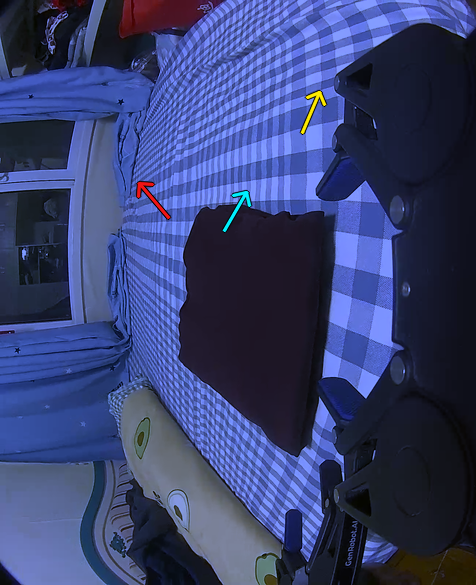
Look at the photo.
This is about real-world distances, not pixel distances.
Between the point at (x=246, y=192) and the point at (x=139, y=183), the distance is 780 millimeters.
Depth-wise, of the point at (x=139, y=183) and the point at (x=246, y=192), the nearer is the point at (x=246, y=192).
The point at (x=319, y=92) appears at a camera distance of 253 millimeters.
